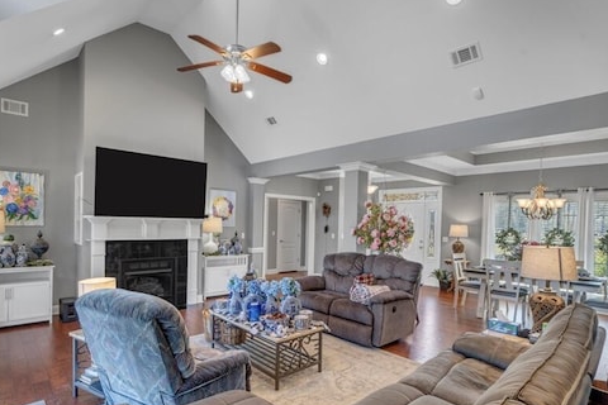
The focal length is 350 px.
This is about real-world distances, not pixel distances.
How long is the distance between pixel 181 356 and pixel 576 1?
3946 millimetres

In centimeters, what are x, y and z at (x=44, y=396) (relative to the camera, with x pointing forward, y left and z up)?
(268, 211, -158)

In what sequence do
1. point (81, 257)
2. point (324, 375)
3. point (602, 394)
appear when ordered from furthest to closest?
point (81, 257), point (324, 375), point (602, 394)

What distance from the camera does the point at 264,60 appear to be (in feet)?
16.9

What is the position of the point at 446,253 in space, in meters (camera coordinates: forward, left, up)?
(8.37, -3.40, -1.25)

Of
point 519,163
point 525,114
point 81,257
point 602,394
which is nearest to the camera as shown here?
point 602,394

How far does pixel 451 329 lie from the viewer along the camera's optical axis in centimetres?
481

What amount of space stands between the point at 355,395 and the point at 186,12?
5.34 meters

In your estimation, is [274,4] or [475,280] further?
[475,280]

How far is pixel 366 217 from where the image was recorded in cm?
515

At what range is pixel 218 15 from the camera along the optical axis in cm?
492

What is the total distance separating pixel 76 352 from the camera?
2645 mm

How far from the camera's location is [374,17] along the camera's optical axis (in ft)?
12.8

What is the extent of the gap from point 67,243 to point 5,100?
2.15m

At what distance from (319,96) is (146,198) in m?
3.01

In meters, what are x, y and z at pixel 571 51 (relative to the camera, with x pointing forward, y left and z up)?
(3.27, -2.39, 1.34)

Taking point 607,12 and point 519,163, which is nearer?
point 607,12

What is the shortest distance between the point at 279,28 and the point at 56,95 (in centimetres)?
351

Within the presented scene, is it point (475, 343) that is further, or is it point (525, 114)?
point (525, 114)

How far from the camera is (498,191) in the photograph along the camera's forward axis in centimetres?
763

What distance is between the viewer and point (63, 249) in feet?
17.0

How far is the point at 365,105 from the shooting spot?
4.89 m

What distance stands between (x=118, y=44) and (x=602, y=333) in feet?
20.9
